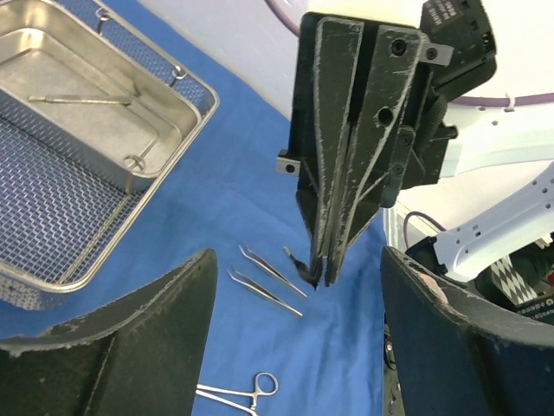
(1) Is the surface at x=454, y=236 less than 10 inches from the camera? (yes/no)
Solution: No
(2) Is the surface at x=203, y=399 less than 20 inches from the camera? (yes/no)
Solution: Yes
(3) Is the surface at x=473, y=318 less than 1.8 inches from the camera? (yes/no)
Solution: No
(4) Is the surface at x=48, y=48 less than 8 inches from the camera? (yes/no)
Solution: No
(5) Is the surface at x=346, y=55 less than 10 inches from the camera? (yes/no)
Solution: Yes
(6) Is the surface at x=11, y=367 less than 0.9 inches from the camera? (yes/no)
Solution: No
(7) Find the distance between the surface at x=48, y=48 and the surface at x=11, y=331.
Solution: 13.8 inches
